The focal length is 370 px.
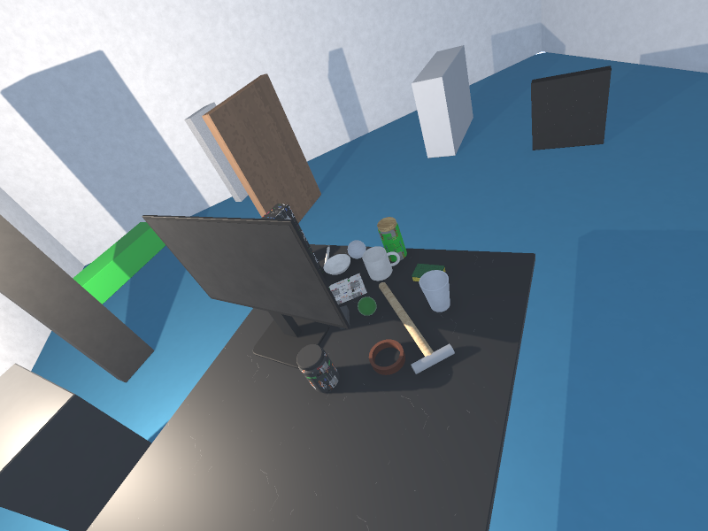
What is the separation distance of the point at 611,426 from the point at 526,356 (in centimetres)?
39.8

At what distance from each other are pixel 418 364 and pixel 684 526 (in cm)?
102.5

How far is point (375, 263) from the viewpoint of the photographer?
1172mm

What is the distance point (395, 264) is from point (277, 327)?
17.21 inches

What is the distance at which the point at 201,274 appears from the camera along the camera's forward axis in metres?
1.107

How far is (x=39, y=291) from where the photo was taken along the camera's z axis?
79.23 inches

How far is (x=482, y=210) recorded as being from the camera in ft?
8.343

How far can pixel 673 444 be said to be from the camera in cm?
127.2

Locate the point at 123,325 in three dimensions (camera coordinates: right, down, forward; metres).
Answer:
(-1.495, 0.387, 2.399)

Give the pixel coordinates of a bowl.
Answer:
[337,264]

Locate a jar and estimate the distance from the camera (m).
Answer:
(391, 238), 1.192 m

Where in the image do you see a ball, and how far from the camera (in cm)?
[366,306], 108.6 cm

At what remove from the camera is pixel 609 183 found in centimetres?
232.5

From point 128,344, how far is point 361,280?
78.56 inches

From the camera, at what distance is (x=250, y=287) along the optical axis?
1008 millimetres

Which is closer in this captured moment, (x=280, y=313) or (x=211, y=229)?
(x=211, y=229)

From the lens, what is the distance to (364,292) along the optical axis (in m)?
1.194

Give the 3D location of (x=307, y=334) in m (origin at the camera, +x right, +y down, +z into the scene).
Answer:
(-0.142, 0.213, 1.134)

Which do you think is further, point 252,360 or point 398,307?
point 252,360

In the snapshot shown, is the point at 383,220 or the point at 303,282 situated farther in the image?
the point at 383,220
